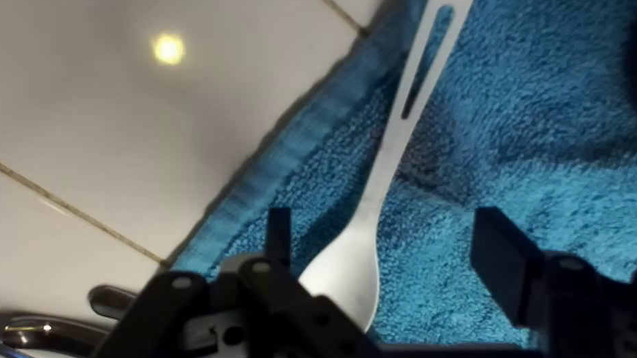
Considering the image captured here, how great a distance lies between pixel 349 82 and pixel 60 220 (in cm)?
11.0

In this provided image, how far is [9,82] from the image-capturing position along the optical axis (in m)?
0.148

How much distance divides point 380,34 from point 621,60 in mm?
84

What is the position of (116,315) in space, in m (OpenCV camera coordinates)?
(-0.077, 0.052, 0.188)

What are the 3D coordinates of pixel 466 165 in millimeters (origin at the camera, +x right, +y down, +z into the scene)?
(52, -5, 181)

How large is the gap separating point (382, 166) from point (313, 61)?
44 mm

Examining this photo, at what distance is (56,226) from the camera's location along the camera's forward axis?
171 mm

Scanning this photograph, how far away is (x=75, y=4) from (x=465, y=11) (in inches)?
4.64

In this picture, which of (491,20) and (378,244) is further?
(378,244)

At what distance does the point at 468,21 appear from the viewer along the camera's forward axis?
0.160 meters

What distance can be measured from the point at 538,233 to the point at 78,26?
177 mm

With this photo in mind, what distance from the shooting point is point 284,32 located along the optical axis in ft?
0.507

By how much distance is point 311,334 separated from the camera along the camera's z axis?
9.1 centimetres

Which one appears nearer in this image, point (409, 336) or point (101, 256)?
point (101, 256)

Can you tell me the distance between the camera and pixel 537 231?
0.197 meters

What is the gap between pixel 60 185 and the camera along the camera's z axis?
165 millimetres

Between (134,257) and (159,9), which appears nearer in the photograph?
(159,9)

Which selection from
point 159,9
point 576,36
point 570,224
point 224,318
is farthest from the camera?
point 570,224

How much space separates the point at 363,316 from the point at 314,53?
0.332ft

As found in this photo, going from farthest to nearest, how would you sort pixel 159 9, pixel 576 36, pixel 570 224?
pixel 570 224, pixel 576 36, pixel 159 9

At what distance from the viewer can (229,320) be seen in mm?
114

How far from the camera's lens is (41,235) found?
0.563 feet

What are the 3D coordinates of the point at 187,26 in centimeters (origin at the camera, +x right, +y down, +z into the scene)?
(-4.0, -4.7, 14.9)
